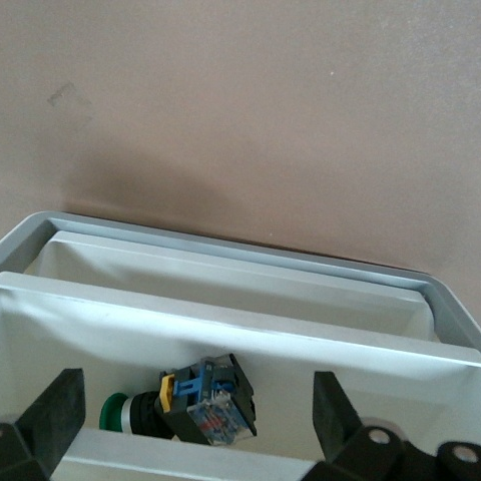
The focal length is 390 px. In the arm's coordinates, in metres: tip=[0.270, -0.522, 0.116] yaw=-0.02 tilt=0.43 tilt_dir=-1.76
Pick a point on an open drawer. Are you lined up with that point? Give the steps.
Open drawer: pixel (230, 264)
Where the gripper would land: (207, 335)
Gap right in the picture ~ 0.008 m
Gap up in the picture ~ -0.002 m
Picture right, in the arm's axes = (cos(yaw), sin(yaw)) = (cos(-0.02), sin(-0.02)) = (1.000, -0.020)
Picture up, in the arm's axes = (-sin(yaw), cos(yaw)) = (0.020, 1.000)
Move = gap right * picture right + gap up * picture up = 0.008 * (1.000, -0.020) + (-0.002) * (0.020, 1.000) = (0.008, -0.002) m
Target = tip + move = (0.270, -0.522) + (0.008, -0.002) = (0.278, -0.524) m
Length of the move = sqrt(0.008**2 + (-0.002)**2) = 0.008 m
Lined up (within 0.02 m)? 0.008 < 0.02, so yes
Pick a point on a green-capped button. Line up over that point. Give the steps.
Green-capped button: pixel (199, 400)
Where the gripper would land: (207, 335)
Gap right in the picture ~ -0.002 m
Gap up in the picture ~ -0.025 m
Picture right, in the arm's axes = (cos(yaw), sin(yaw)) = (cos(-0.02), sin(-0.02)) = (1.000, -0.020)
Picture up, in the arm's axes = (-sin(yaw), cos(yaw)) = (0.020, 1.000)
Move = gap right * picture right + gap up * picture up = -0.002 * (1.000, -0.020) + (-0.025) * (0.020, 1.000) = (-0.003, -0.025) m
Target = tip + move = (0.270, -0.522) + (-0.003, -0.025) = (0.267, -0.547) m
Length of the move = sqrt((-0.003)**2 + (-0.025)**2) = 0.025 m
Lined up before the move (within 0.02 m)? 0.025 >= 0.02, so no
